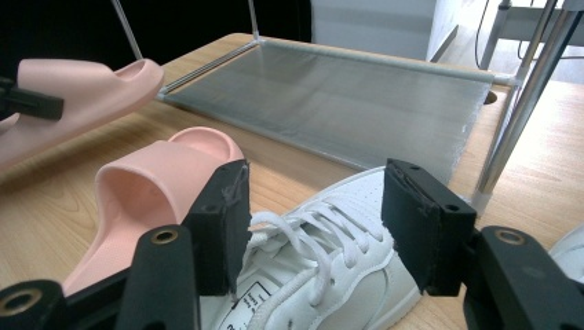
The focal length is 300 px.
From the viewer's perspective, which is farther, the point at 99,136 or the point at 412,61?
the point at 412,61

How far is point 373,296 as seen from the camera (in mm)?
161

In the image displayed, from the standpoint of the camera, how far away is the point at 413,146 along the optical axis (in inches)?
13.09

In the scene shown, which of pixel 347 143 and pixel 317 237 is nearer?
pixel 317 237

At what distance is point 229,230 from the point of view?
0.248ft

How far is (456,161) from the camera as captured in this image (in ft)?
1.007

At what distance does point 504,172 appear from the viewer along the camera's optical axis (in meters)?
0.293

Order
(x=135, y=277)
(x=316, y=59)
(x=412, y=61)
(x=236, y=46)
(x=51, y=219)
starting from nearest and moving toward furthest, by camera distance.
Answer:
(x=135, y=277)
(x=51, y=219)
(x=412, y=61)
(x=316, y=59)
(x=236, y=46)

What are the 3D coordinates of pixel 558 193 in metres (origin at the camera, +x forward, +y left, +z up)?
(0.268, -0.243, -0.025)

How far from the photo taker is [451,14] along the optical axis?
6.039 feet

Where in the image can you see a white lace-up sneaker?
[331,275]

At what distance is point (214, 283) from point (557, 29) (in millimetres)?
211

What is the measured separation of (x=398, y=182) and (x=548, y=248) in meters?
0.228

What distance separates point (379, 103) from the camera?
40.4 centimetres

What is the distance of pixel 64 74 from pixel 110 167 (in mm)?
150

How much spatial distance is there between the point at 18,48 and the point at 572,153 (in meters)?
1.297

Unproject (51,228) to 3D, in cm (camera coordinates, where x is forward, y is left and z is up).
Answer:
(29.9, 24.1, -6.5)

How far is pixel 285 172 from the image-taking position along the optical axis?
325mm
